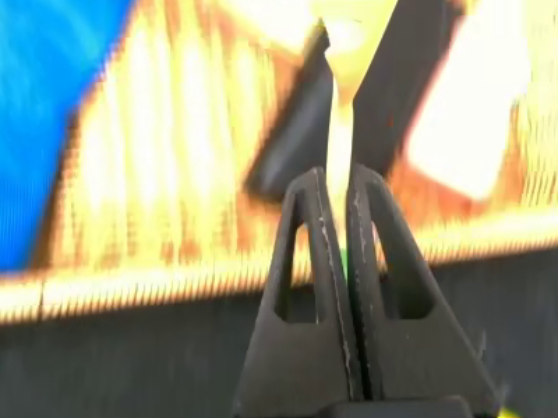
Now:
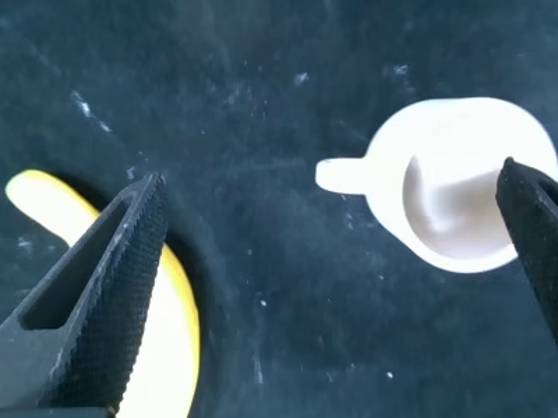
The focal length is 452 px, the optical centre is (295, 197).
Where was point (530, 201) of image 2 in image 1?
on the gripper
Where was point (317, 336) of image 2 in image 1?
out of view
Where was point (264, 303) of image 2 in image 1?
out of view
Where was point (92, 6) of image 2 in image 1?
[498, 291]
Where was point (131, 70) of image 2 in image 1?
[509, 328]
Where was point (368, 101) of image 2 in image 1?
out of view
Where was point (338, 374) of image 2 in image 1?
out of view
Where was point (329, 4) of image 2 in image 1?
out of view
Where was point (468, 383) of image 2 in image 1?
out of view
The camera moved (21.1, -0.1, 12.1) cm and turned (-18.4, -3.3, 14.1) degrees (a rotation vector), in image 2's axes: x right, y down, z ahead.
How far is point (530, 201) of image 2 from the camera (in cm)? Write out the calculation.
Same point in image 1: it moves with the camera, so can't triangulate
Estimated depth ~ 10.5 cm
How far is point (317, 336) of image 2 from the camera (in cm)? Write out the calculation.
Same point in image 1: out of view, so can't triangulate
Estimated depth ~ 18.1 cm
